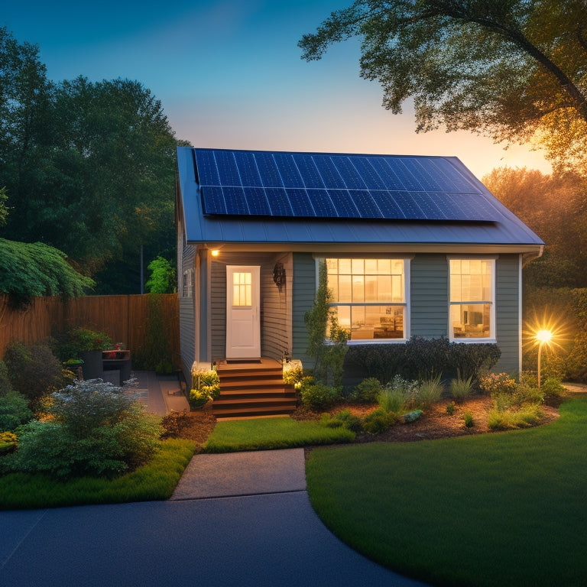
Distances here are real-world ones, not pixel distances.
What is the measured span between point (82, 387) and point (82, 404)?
32cm

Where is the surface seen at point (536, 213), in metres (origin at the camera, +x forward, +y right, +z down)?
(20.98, 8.94, -2.94)

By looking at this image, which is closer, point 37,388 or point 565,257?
point 37,388

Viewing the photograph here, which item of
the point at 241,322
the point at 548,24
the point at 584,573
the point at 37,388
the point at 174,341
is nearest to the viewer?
the point at 584,573

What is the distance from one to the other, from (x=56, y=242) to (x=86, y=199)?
2.46 metres

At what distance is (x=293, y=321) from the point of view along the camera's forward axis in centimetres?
1080

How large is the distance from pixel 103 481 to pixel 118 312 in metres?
11.3

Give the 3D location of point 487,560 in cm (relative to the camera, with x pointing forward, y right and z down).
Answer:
(425, 145, 199)

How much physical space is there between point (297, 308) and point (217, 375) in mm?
1951

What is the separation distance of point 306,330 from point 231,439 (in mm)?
3230

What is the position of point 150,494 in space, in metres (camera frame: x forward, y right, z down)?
(5.80, -1.45, 2.05)

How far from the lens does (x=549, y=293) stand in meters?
14.5

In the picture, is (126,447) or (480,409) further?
(480,409)

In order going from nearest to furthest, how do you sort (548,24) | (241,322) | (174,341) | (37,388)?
(548,24)
(37,388)
(241,322)
(174,341)

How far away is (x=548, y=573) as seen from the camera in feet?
13.3

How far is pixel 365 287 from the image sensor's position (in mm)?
11633

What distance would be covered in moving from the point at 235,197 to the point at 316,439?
18.0 feet

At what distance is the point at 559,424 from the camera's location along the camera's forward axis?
29.5 feet

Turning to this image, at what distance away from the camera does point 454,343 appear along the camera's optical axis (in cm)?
1116

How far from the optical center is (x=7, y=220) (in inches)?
872

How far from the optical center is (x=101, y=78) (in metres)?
38.5

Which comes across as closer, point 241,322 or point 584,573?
point 584,573

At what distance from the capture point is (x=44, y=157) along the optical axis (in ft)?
75.7
